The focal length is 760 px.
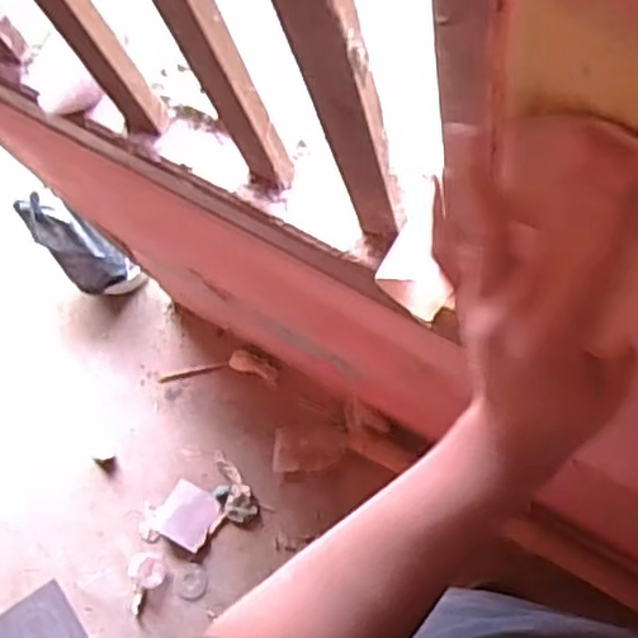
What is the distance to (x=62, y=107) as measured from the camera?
0.73 metres

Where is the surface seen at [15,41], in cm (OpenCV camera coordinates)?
(-26.4, -23.8, 76.0)

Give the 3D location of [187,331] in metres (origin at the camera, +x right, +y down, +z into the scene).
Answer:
(-0.267, 0.037, 1.624)

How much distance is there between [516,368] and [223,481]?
126.1 cm

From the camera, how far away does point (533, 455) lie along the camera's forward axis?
0.36m

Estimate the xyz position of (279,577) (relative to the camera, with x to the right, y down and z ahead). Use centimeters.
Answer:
(-2.2, 14.5, 40.9)

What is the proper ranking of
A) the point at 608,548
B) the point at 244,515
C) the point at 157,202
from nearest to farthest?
the point at 157,202 < the point at 608,548 < the point at 244,515

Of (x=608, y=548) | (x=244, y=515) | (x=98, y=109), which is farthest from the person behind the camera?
(x=244, y=515)

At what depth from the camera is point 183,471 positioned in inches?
61.45

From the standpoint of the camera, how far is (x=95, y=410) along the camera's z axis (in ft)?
5.32

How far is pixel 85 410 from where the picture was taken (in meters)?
1.63

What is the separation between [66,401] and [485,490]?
1412 millimetres

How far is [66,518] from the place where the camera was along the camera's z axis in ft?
5.16

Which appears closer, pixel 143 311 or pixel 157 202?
pixel 157 202

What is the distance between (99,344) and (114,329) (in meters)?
0.05

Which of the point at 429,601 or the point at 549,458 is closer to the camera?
the point at 549,458

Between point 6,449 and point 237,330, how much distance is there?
555 millimetres

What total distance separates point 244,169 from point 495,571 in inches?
39.21

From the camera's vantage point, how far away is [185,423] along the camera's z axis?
62.52 inches

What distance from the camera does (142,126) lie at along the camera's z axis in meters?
0.73

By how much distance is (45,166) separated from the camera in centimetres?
110.0

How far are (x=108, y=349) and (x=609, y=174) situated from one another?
1.49 meters

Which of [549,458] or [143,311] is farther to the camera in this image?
[143,311]
